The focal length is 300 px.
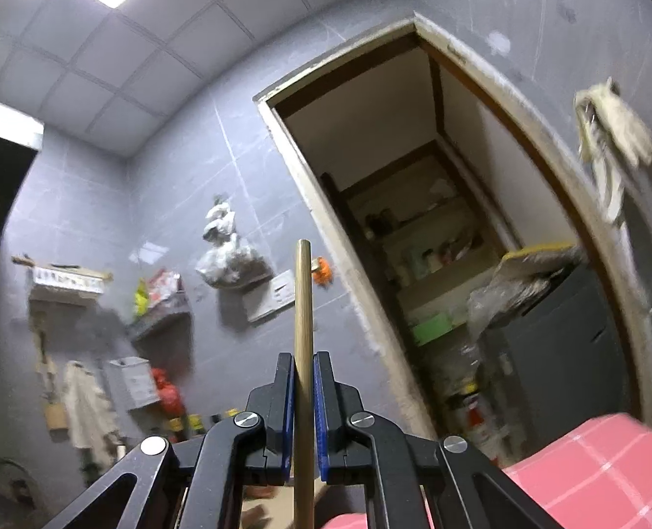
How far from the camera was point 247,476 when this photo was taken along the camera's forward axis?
0.193 ft

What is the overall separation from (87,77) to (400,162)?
6.520 ft

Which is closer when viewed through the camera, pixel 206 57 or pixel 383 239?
pixel 206 57

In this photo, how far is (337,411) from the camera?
0.260 feet

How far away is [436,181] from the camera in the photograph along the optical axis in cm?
200.2

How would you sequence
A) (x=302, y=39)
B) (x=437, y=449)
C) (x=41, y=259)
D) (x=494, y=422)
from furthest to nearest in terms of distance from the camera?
1. (x=494, y=422)
2. (x=302, y=39)
3. (x=41, y=259)
4. (x=437, y=449)

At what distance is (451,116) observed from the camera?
1.542 meters

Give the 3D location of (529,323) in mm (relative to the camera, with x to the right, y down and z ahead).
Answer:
(729, 193, 877)

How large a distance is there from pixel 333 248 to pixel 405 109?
1.360 meters

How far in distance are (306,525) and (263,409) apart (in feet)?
0.164

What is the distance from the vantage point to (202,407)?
2.734ft

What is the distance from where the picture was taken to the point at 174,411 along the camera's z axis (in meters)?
0.803

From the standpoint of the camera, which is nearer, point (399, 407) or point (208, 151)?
point (399, 407)

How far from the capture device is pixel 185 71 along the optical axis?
3.378 feet

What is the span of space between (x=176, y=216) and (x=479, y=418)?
5.750ft

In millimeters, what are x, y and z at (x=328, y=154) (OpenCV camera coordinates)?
(26, -699, 1830)

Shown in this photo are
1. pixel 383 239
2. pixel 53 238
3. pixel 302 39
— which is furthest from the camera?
pixel 383 239

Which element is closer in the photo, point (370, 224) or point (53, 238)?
point (53, 238)

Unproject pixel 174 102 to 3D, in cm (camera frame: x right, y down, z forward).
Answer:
(-69.4, -78.5, 114.8)

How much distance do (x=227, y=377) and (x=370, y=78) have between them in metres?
1.500

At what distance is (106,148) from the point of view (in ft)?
3.749

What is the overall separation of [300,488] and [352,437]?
3.5 centimetres

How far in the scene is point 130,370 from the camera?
2.407 ft
